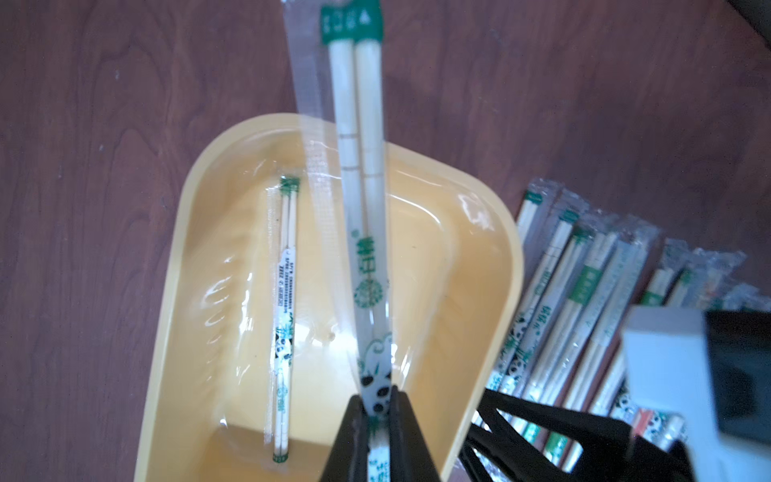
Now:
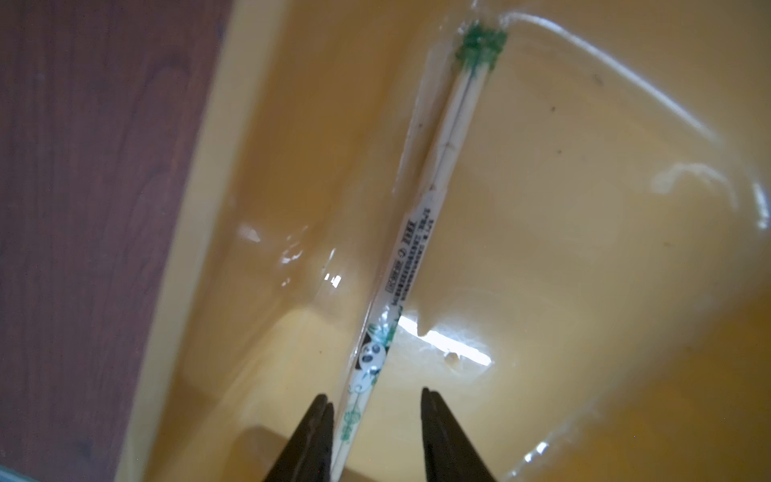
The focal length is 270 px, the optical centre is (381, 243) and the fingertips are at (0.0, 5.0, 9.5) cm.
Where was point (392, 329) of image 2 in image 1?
[289, 327]
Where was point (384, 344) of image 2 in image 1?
[287, 337]
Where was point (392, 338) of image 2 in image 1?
[292, 333]
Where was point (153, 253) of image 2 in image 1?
[137, 321]
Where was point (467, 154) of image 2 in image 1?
[301, 229]
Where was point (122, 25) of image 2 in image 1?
[110, 206]
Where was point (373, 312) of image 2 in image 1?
[276, 320]
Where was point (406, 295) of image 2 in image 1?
[291, 305]
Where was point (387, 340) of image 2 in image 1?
[289, 335]
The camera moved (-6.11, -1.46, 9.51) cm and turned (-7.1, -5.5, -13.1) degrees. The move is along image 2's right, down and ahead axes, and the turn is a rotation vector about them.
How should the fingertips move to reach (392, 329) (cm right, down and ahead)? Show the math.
Match in image 1: (289, 327)
Lens distortion: small
Without the rotation = (289, 327) rotated by (7.1, 5.5, 13.1) degrees = (307, 271)
Parallax in x = 307 − 392 = -85 px
Pixels from centre = 307 − 381 = -74 px
Depth = (focal length × move right − pixels from centre × move ahead) / parallax = (270 × (-6.11) − (-74) × 9.51) / (-85) = (-1649.7 − (-703.74)) / (-85) = -945.96 / (-85) = 11.1 cm
Right of the camera ≈ 0.4 cm
Down from the camera ≈ 3.3 cm
From the fingertips = (right, down, depth) − fingertips = (0.4, 3.3, 11.1) − (0.0, 5.0, 9.5) = (0.4, -1.7, 1.6) cm
Between the fingers? no
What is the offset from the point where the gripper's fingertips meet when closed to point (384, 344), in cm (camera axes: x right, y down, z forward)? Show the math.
Match in image 1: (287, 337)
Lens distortion: small
Without the rotation = (287, 337) rotated by (7.1, 5.5, 13.1) degrees = (303, 280)
Parallax in x = 303 − 384 = -81 px
Pixels from centre = 303 − 381 = -78 px
Depth = (focal length × move right − pixels from centre × move ahead) / parallax = (270 × (-6.11) − (-78) × 9.51) / (-81) = (-1649.7 − (-741.78)) / (-81) = -907.92 / (-81) = 11.2 cm
Right of the camera ≈ 0.1 cm
Down from the camera ≈ 3.9 cm
From the fingertips = (right, down, depth) − fingertips = (0.1, 3.9, 11.2) − (0.0, 5.0, 9.5) = (0.1, -1.1, 1.7) cm
Between the fingers? no
